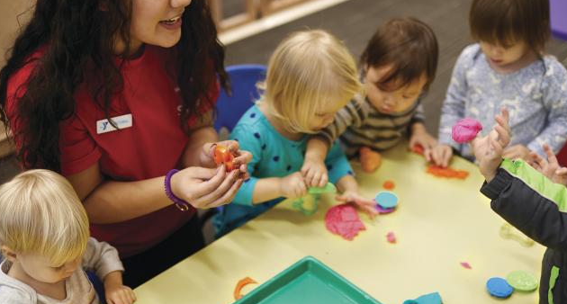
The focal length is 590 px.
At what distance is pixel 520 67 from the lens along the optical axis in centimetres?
170

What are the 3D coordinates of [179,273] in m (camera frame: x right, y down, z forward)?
(-0.21, 0.25, 1.21)

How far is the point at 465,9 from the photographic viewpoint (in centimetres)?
407

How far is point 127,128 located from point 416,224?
68 centimetres

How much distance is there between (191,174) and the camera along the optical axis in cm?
121

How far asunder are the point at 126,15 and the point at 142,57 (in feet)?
0.52

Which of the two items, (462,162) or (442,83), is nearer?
(462,162)

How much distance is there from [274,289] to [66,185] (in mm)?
441

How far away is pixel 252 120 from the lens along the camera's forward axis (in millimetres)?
1474

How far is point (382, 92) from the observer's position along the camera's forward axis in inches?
62.4

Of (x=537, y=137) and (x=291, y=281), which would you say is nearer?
(x=291, y=281)

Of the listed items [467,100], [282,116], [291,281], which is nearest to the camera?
[291,281]

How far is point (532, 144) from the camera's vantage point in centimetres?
166

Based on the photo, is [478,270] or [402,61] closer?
[478,270]

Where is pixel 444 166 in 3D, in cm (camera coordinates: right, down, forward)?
(42, 4, 153)

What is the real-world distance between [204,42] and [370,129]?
0.53 meters

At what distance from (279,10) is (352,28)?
523 mm

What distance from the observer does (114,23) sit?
1.15m

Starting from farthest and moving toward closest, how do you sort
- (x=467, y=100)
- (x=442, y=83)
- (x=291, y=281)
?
(x=442, y=83) > (x=467, y=100) > (x=291, y=281)

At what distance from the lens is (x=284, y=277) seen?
118 cm

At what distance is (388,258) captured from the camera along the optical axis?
4.11 ft

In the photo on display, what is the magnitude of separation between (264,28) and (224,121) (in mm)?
2191

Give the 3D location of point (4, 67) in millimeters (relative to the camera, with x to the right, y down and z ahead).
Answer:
(-557, -170, 1201)
